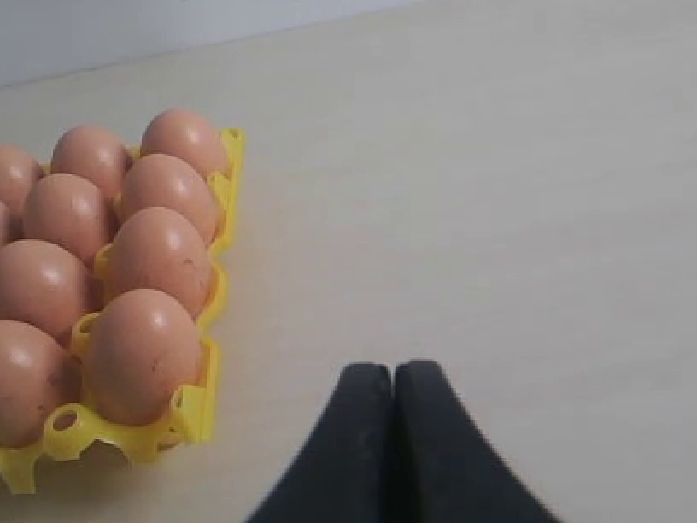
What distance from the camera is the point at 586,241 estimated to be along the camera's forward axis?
40.3 centimetres

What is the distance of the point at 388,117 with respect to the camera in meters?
0.535

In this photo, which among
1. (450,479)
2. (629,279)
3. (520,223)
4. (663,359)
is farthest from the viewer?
(520,223)

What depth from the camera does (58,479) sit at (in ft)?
1.173

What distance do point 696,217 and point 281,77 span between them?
0.322 m

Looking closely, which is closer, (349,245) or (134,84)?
(349,245)

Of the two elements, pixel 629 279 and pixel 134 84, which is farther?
pixel 134 84

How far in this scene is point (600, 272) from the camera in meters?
0.384

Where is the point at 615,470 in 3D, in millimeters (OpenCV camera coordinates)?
(95, 74, 306)

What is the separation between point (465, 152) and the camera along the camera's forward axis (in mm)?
484

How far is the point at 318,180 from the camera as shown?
1.616 ft

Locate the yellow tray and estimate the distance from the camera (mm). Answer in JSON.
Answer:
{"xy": [187, 412], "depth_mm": 319}

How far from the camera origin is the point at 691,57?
1.698 feet

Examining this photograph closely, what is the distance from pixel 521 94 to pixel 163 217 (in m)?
0.263

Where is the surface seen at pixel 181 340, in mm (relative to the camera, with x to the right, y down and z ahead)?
(-64, 30, 329)

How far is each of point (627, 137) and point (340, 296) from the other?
0.190 meters

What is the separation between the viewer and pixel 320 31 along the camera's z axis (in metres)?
0.664

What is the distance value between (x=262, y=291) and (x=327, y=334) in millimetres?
51
